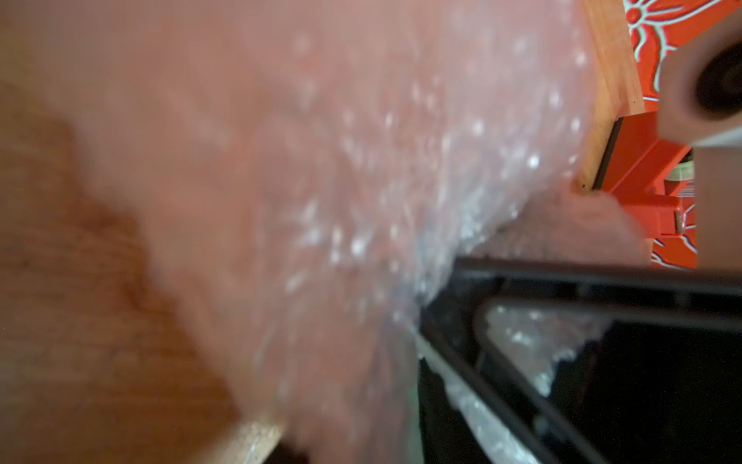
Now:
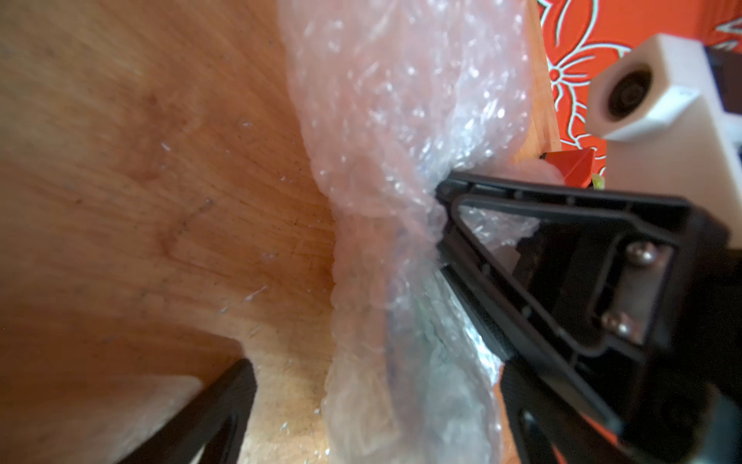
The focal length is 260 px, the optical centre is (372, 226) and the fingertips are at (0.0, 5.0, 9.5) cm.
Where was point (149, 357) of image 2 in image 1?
[128, 418]
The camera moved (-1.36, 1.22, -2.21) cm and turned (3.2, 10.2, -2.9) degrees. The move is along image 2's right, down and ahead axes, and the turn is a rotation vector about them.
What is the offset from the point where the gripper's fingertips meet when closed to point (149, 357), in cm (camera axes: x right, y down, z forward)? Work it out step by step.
Same point in image 1: (128, 418)
Lens distortion: small
Corrected for the turn = (128, 418) rotated by (-3.2, -10.2, 2.9) degrees = (-9, 473)
Disparity in x = -9 - 149 = -158 px
Pixels from centre = -9 - 372 = -381 px
Depth = (focal length * move right - pixels from centre * move ahead) / disparity = (260 * (-1.36) - (-381) * (-2.21)) / (-158) = (-353.6 - 842.01) / (-158) = -1195.61 / (-158) = 7.6 cm
Right of the camera: about -6.6 cm
Down from the camera: about 3.6 cm
Offset = (right, down, depth) - fingertips = (-6.6, 3.6, 7.6) - (0.0, 5.0, 9.5) = (-6.6, -1.4, -1.9) cm
Between the fingers? no
